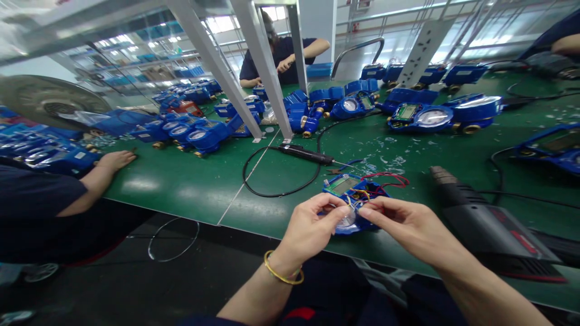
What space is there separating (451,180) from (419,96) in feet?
1.333

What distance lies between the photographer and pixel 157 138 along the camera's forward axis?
0.590 meters

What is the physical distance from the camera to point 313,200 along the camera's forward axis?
20.4 centimetres

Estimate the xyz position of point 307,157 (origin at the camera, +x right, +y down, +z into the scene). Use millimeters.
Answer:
(37, -25, 449)

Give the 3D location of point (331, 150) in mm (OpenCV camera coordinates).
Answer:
(121, -58, 483)

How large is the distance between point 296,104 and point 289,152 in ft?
0.861

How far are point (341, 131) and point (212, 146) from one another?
49.4 centimetres

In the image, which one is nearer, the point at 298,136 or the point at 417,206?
the point at 417,206

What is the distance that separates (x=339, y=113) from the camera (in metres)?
0.568

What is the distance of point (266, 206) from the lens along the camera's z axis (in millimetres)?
369

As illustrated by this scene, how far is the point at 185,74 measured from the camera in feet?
12.559

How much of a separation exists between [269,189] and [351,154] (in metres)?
0.294

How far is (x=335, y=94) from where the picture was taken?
1.973 feet

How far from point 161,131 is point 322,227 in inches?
30.01

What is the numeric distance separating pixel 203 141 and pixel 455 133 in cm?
84.2

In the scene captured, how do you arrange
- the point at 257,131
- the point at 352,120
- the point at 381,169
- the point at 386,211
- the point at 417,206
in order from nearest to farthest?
the point at 417,206
the point at 386,211
the point at 381,169
the point at 257,131
the point at 352,120

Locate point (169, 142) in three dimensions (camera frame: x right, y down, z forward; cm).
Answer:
(-59.4, -13.7, 67.3)

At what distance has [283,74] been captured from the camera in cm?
106.8

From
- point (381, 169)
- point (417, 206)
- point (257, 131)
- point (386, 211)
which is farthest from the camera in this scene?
point (257, 131)

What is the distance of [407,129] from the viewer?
45.7 centimetres

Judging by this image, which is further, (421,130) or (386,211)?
(421,130)

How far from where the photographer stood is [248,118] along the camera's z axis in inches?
19.41

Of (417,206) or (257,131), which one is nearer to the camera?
(417,206)
